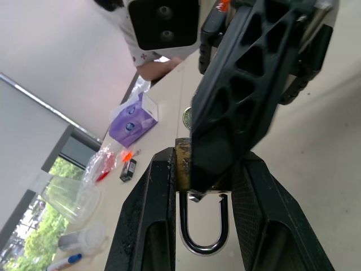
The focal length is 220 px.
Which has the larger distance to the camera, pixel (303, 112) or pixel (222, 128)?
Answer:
Pixel (303, 112).
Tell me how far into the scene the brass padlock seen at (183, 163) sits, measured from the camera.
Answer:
8.2 cm.
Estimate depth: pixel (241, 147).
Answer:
7.4 cm.
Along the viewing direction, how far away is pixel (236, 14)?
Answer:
7.7 cm.
